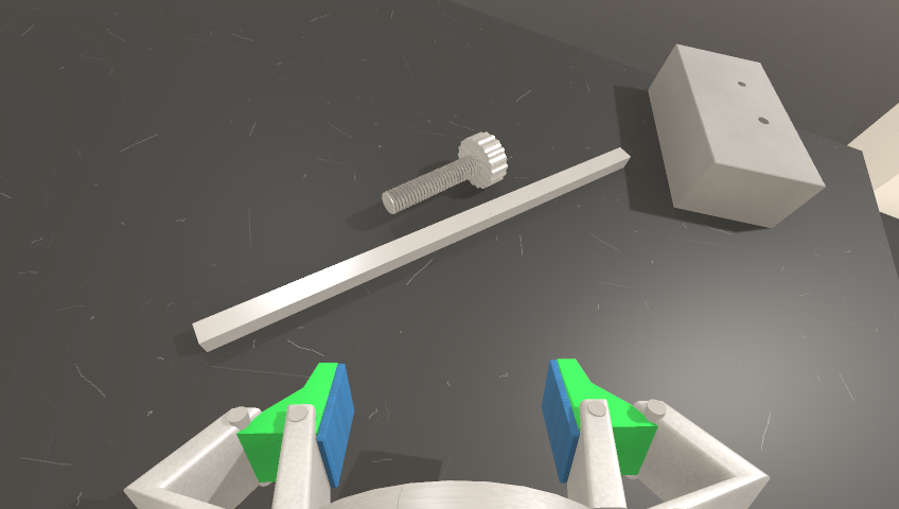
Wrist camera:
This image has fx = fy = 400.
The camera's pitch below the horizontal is 55 degrees.
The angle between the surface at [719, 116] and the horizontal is 0 degrees.
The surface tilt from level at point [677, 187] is 90 degrees.
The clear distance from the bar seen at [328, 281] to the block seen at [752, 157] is 2.9 cm.
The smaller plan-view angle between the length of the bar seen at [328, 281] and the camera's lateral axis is 32 degrees.
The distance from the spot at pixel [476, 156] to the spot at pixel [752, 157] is 15.2 cm.
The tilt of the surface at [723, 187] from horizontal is 90 degrees.
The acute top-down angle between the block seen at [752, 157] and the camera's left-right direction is 81 degrees.
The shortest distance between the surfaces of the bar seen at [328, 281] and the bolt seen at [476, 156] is 0.9 cm.
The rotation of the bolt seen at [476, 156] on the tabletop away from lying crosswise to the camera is 37 degrees.
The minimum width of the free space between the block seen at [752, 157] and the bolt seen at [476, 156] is 10.8 cm.
